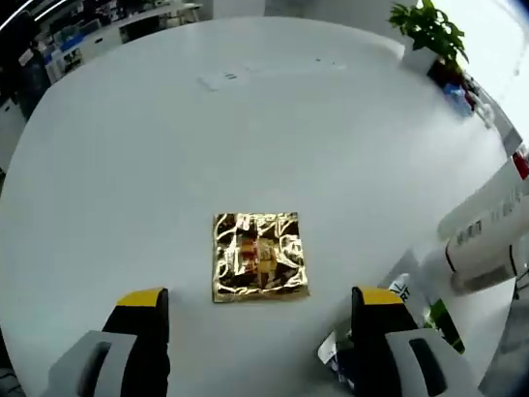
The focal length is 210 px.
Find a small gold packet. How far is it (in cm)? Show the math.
Position in the image: (258, 263)
Endpoints: (214, 257), (303, 257)
Apparent size = 303 - 214 = 89 px
Real size ≈ 6.1 cm
Distance = focal length * real size / apparent size = 210 * 6.1 / 89 = 14.4 cm
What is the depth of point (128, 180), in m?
0.162
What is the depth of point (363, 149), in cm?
19.7
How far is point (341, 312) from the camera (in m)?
0.118
